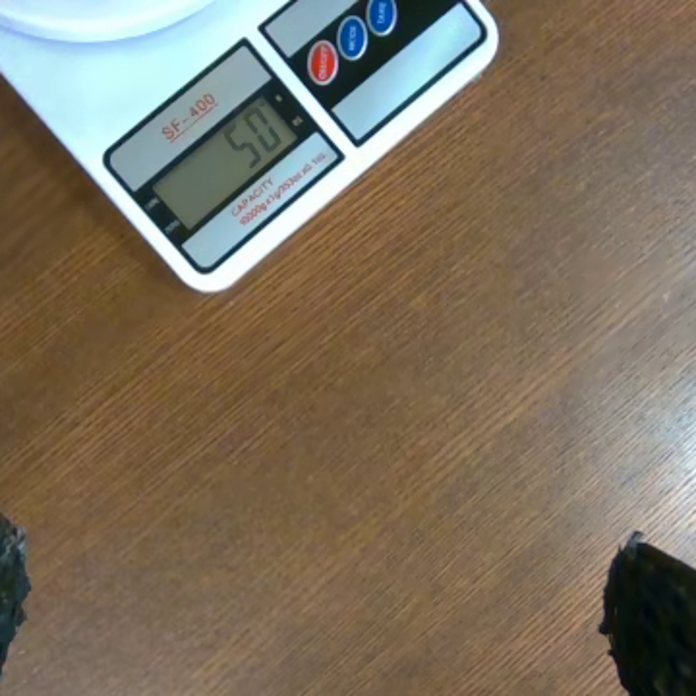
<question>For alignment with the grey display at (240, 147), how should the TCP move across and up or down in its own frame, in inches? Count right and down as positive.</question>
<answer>-1.2, -1.5</answer>
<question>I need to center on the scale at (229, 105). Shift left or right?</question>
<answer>left</answer>
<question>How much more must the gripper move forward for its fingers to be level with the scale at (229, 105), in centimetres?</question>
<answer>16.9</answer>
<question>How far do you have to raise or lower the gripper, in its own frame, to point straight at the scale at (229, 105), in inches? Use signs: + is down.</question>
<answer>-2.0</answer>
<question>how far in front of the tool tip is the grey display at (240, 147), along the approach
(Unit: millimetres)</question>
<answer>165</answer>
